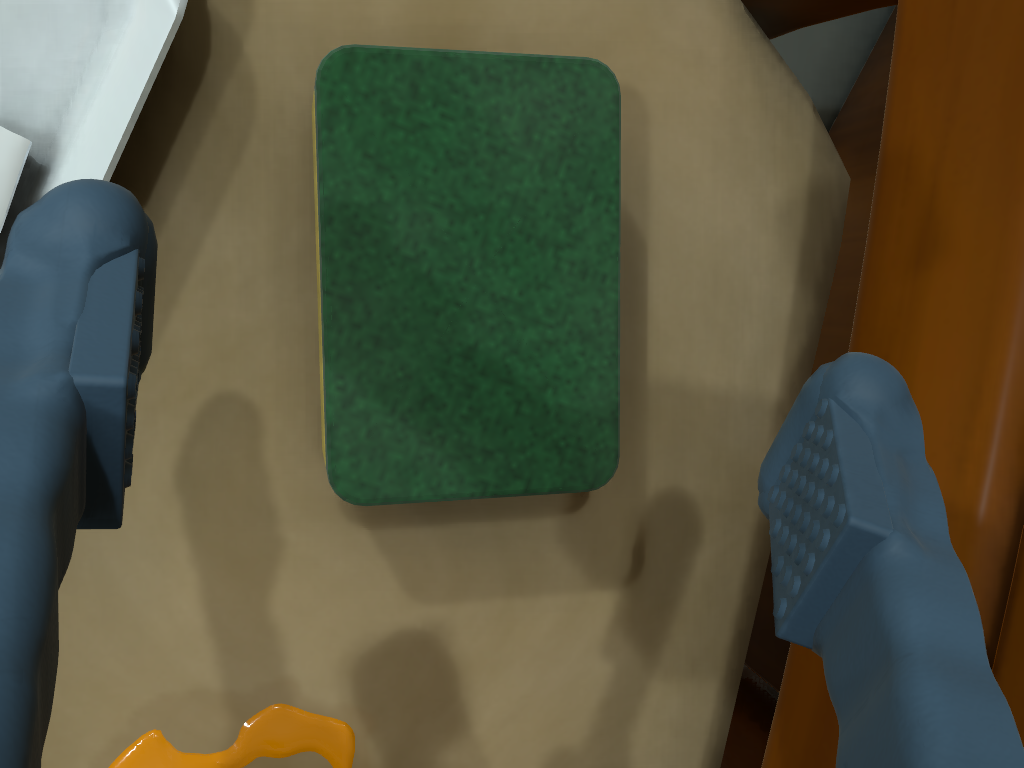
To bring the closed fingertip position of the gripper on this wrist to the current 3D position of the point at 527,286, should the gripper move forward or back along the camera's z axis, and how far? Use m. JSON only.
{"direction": "forward", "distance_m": 0.058}

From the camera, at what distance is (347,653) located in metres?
0.23

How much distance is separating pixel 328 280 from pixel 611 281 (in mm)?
61

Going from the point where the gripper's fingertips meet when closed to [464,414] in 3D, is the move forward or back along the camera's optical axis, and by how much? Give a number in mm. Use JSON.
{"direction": "forward", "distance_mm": 57}

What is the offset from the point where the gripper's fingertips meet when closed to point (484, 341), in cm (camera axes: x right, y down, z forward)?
(-0.2, -0.5, 5.7)

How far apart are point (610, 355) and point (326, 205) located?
0.07 meters

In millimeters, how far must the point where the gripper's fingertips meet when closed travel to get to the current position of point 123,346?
55

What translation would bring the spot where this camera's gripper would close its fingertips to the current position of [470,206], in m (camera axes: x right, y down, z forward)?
(-0.005, -0.033, 0.053)

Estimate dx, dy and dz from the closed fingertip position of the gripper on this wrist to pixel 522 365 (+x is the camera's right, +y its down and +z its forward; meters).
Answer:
(0.006, 0.001, 0.059)

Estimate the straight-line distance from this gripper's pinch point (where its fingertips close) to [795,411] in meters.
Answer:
0.05

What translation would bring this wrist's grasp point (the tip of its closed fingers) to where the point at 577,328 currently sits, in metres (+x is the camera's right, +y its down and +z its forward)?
(0.018, -0.008, 0.061)

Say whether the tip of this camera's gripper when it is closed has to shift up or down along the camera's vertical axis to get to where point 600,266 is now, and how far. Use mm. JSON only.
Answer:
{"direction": "up", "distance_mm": 21}

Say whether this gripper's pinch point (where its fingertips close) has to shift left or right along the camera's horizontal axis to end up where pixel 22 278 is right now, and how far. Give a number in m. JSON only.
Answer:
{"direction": "left", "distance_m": 0.052}

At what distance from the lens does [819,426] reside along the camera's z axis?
0.13m

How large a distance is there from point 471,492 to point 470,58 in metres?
0.09

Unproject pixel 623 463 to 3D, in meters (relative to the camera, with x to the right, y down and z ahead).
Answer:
(0.029, 0.021, 0.238)

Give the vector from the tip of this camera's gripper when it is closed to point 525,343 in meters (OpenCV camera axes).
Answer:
(0.007, -0.004, 0.059)

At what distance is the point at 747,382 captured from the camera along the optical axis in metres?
0.24

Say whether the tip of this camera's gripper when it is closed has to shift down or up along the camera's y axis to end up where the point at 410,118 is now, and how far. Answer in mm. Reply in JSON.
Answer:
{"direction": "up", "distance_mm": 50}

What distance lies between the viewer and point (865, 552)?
4.24 inches
